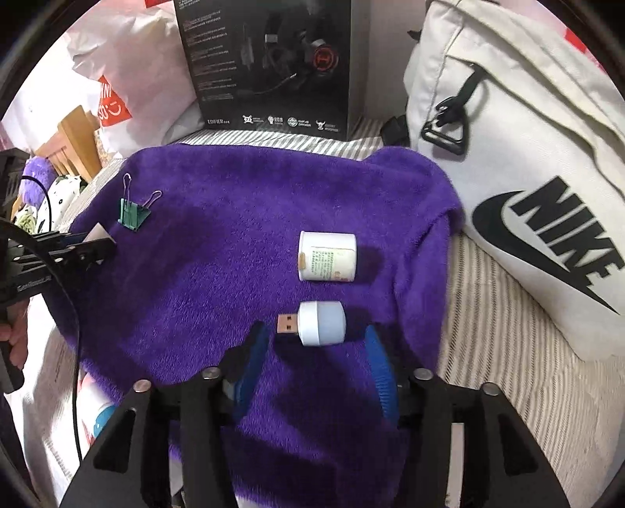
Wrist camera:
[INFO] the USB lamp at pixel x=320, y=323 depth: 0.114 m
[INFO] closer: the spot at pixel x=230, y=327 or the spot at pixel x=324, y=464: the spot at pixel x=324, y=464
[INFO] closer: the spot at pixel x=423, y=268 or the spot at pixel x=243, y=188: the spot at pixel x=423, y=268
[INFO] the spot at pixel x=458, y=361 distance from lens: 0.124 m
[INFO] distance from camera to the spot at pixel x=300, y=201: 0.182 m
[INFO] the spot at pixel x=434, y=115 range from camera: 0.123 m
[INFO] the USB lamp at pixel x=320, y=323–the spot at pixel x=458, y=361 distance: 0.093 m
